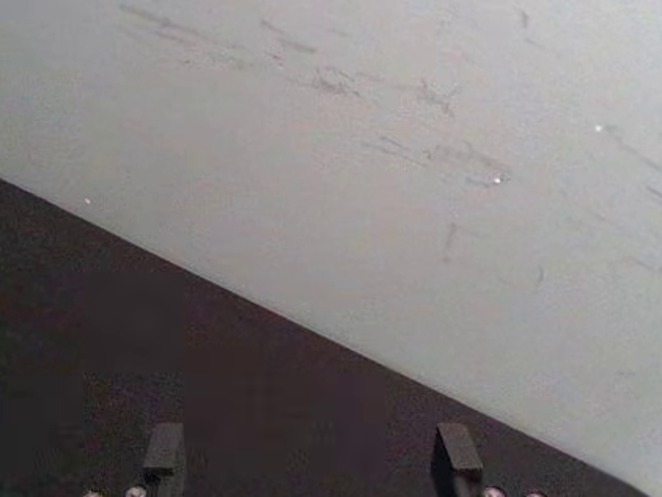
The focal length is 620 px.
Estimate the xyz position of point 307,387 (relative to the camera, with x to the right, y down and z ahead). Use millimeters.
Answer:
(-15, 87, 387)

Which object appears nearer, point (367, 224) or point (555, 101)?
point (555, 101)

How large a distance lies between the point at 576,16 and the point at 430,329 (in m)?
0.215

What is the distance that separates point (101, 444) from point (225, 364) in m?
0.099

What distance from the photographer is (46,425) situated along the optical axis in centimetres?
28.6

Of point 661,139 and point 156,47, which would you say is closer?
point 661,139

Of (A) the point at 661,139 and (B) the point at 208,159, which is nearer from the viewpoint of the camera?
(A) the point at 661,139

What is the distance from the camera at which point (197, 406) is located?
336mm

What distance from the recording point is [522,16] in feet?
1.171

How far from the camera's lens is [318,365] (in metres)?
0.410

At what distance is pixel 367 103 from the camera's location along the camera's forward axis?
39.2 cm

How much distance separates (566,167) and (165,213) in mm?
273

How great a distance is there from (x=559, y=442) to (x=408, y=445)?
13.7cm

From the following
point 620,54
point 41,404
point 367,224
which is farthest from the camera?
point 367,224

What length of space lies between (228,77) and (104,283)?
0.158 m

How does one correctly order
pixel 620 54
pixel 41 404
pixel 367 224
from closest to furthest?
pixel 41 404 → pixel 620 54 → pixel 367 224

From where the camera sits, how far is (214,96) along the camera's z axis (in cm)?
41.2

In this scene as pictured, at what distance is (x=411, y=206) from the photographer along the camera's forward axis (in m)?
0.410

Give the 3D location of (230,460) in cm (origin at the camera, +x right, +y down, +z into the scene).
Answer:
(-5.2, 10.9, 31.4)

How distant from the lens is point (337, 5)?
375 millimetres

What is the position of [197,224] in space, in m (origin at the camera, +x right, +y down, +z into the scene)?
(-0.098, -0.018, 0.449)

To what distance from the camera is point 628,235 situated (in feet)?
1.275

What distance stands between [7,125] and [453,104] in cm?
32.8
